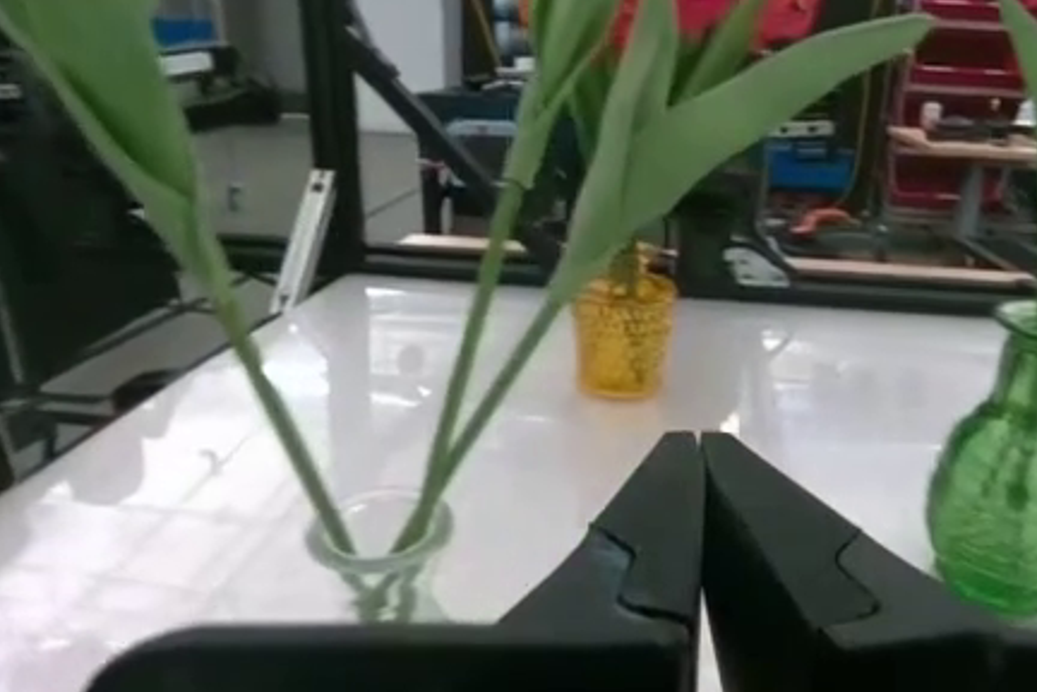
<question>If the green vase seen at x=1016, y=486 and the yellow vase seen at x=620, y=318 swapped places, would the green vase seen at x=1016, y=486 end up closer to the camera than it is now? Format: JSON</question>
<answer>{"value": "no"}</answer>
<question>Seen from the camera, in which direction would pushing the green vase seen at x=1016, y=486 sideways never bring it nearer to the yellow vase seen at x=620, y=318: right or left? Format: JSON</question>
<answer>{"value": "right"}</answer>
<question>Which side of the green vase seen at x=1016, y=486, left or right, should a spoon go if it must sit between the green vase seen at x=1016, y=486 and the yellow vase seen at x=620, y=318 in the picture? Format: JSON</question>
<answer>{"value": "left"}</answer>
